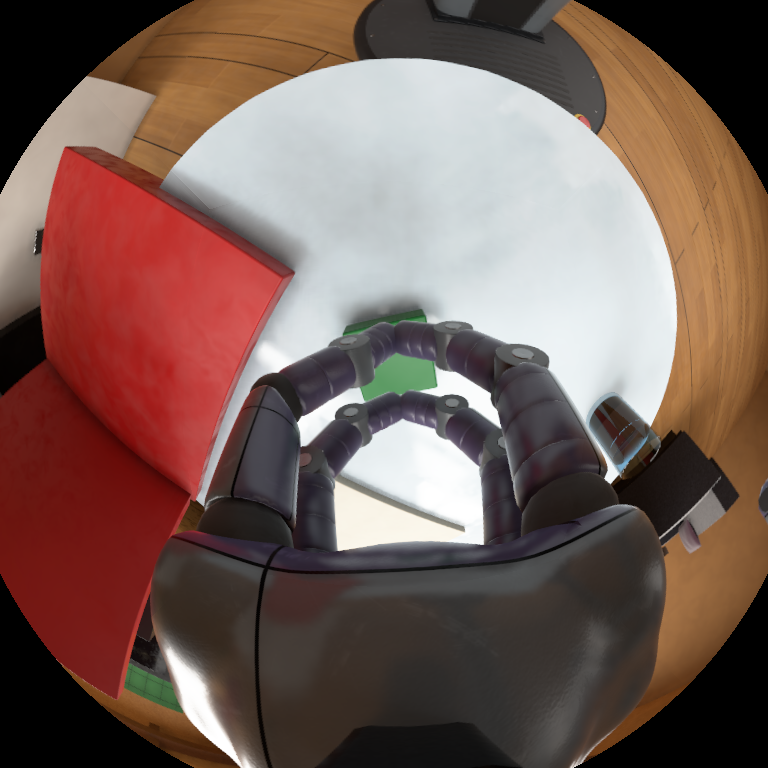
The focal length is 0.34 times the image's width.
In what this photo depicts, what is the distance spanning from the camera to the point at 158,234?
5.57 inches

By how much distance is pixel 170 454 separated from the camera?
292mm

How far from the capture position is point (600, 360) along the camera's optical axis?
235mm

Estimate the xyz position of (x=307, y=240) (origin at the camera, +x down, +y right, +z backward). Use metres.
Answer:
(-0.119, -0.063, -0.185)

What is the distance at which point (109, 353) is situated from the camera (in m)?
0.202

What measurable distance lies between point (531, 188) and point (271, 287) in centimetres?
23.5

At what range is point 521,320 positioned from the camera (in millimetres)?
217

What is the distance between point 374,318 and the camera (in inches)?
8.71

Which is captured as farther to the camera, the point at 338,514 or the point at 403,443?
the point at 338,514

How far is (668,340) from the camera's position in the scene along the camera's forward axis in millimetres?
210

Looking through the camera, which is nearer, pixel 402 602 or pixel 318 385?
pixel 402 602

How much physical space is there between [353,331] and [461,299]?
0.098 metres

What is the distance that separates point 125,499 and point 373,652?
0.513 m

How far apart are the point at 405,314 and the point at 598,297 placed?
213mm

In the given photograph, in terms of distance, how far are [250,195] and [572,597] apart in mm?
274

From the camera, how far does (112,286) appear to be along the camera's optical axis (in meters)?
0.159

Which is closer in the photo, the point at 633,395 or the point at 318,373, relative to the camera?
the point at 318,373

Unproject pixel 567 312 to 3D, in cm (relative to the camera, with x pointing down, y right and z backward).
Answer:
(-7.2, 18.6, -20.9)

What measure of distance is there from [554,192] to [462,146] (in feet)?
0.302

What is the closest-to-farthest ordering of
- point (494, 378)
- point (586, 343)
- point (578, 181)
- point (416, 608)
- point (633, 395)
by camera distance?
1. point (416, 608)
2. point (494, 378)
3. point (578, 181)
4. point (586, 343)
5. point (633, 395)

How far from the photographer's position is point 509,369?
7.9 cm

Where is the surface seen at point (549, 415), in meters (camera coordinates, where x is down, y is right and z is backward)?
(0.008, 0.040, -0.054)

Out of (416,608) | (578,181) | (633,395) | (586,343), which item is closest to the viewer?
(416,608)
